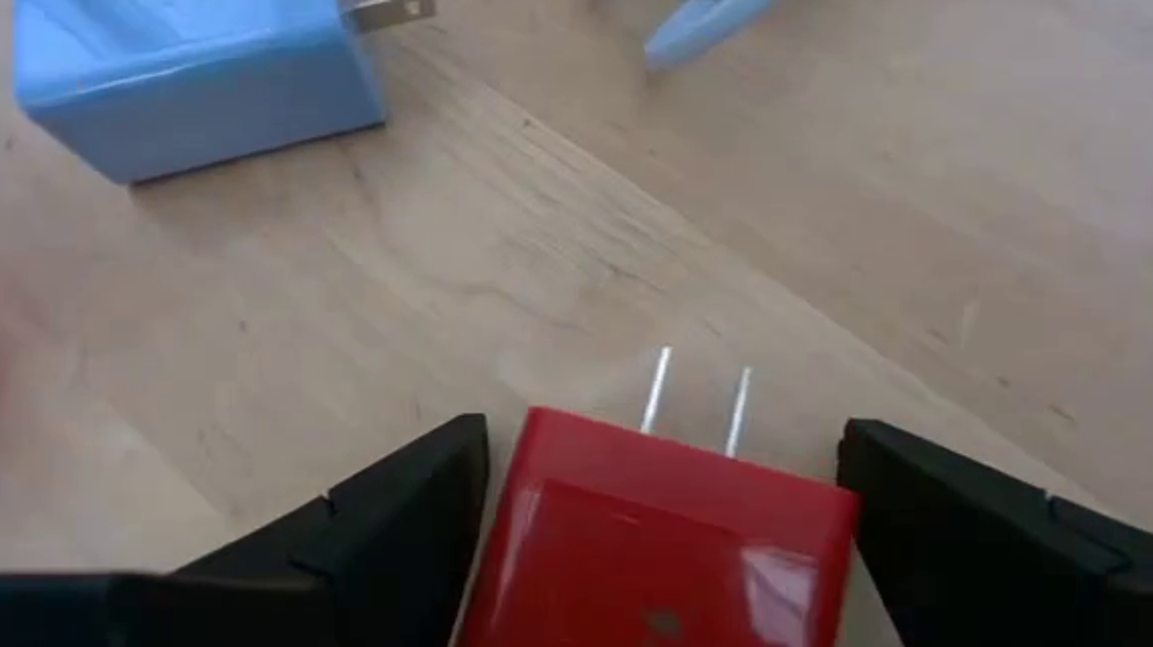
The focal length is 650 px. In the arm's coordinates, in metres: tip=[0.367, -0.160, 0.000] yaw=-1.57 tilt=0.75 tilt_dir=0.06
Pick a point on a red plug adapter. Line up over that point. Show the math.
Red plug adapter: at (652, 555)
Where the gripper would land: (659, 439)
Error right in the image ≈ -0.002 m
Error up in the image ≈ -0.019 m
Image right, in the arm's axes = (cos(yaw), sin(yaw)) = (cos(-1.57), sin(-1.57)) = (0.001, -1.000)
Image up, in the arm's axes = (-sin(yaw), cos(yaw)) = (1.000, 0.001)
Move = error right × image right + error up × image up = -0.002 × (0.001, -1.000) + (-0.019) × (1.000, 0.001) = (-0.019, 0.002) m
New position = tip + move = (0.367, -0.160) + (-0.019, 0.002) = (0.348, -0.158) m
Length of the move = √((-0.019)² + 0.002²) = 0.019 m
Lined up already (within 0.02 m)? 0.019 < 0.02, so yes
